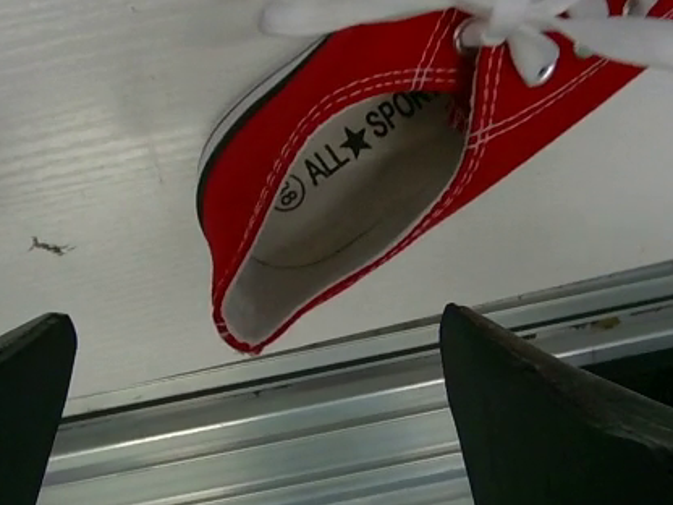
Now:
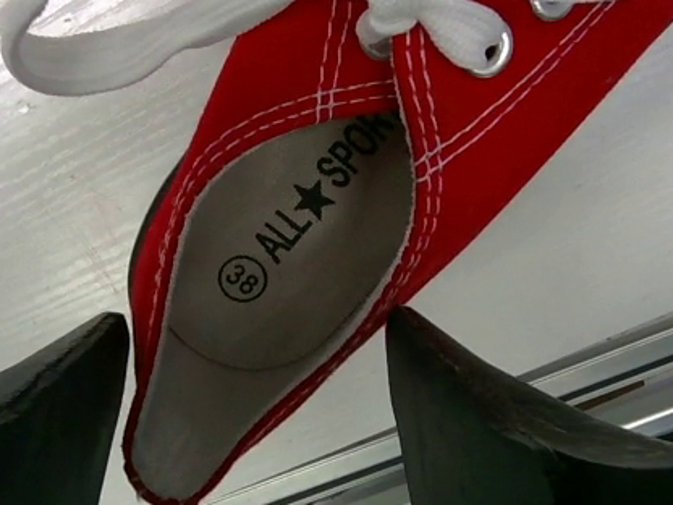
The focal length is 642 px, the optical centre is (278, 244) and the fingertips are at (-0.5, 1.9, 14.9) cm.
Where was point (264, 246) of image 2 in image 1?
[309, 170]
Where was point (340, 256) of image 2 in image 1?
[367, 189]
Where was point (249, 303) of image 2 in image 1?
[286, 212]
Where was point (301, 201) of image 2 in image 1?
[347, 141]
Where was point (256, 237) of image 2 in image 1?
[305, 162]
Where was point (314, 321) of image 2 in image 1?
[330, 236]
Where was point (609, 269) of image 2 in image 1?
[538, 242]
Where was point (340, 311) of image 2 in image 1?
[353, 231]
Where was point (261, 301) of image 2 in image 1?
[295, 213]
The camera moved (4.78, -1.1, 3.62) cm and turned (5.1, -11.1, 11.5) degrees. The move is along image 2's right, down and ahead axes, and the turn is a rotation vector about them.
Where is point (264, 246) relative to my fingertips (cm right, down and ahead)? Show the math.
In image 1: (309, 170)
Lens distortion: small
Corrected for the turn = (309, 170) rotated by (-5.1, 11.1, -11.5) degrees = (425, 209)
Parallax in x = 425 - 264 = 161 px
Pixels from centre = 425 - 278 = 147 px
Depth = (focal length * move right - pixels from centre * move ahead) / parallax = (642 * 4.78 - 147 * 3.62) / 161 = (3068.76 - 532.14) / 161 = 2536.62 / 161 = 15.8 cm
Right of the camera = (x - centre x) * depth / focal length = (264 - 278) * 15.8 / 642 = -0.3 cm
Down from the camera = (y - centre y) * depth / focal length = (246 - 244) * 15.8 / 642 = 0.0 cm
Offset = (right, down, depth) - fingertips = (-0.3, 0.0, 15.8) - (-0.5, 1.9, 14.9) = (0.2, -1.9, 0.9) cm
Between the fingers? no
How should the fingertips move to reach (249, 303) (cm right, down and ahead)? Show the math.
In image 1: (286, 212)
Lens distortion: small
Corrected for the turn = (286, 212) rotated by (-5.1, 11.1, -11.5) degrees = (411, 255)
Parallax in x = 411 - 249 = 162 px
Pixels from centre = 411 - 278 = 133 px
Depth = (focal length * move right - pixels from centre * move ahead) / parallax = (642 * 4.78 - 133 * 3.62) / 162 = (3068.76 - 481.46) / 162 = 2587.3 / 162 = 16.0 cm
Right of the camera = (x - centre x) * depth / focal length = (249 - 278) * 16.0 / 642 = -0.7 cm
Down from the camera = (y - centre y) * depth / focal length = (303 - 244) * 16.0 / 642 = 1.5 cm
Offset = (right, down, depth) - fingertips = (-0.7, 1.5, 16.0) - (-0.5, 1.9, 14.9) = (-0.2, -0.4, 1.1) cm
Between the fingers? maybe
